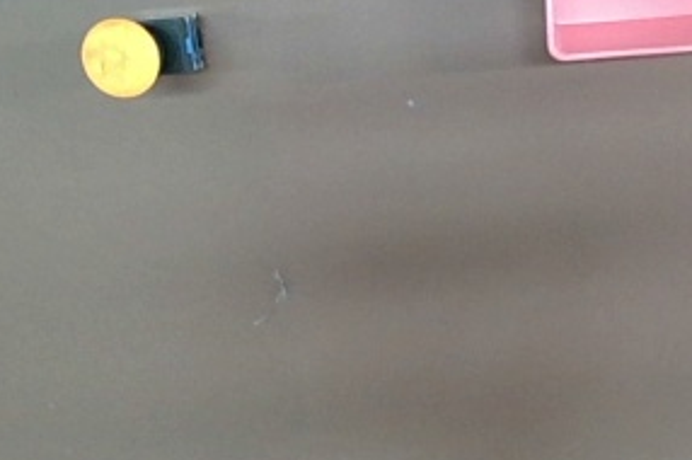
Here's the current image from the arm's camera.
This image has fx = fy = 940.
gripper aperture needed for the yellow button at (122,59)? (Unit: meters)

0.037

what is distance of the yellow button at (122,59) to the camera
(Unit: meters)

0.455

